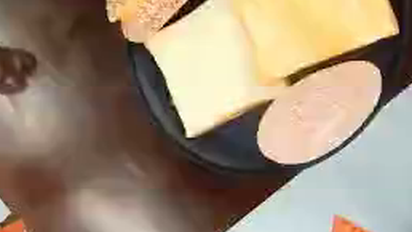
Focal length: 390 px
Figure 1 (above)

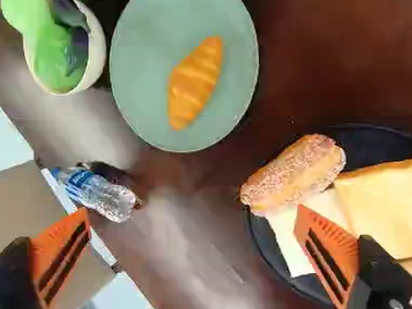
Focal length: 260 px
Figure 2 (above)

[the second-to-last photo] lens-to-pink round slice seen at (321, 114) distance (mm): 295
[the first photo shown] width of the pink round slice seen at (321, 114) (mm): 60
